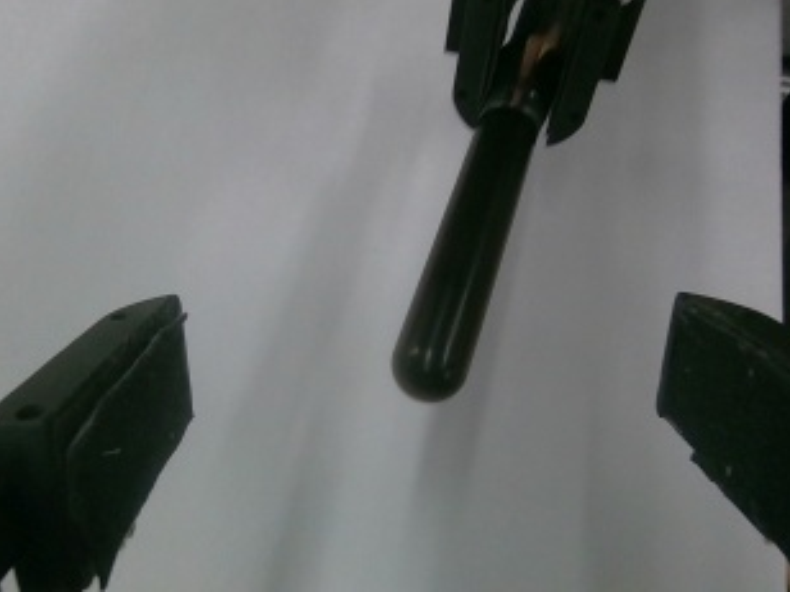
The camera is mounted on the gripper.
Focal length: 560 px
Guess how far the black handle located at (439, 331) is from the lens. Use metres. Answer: The camera sees the black handle located at (439, 331) at a depth of 0.12 metres.
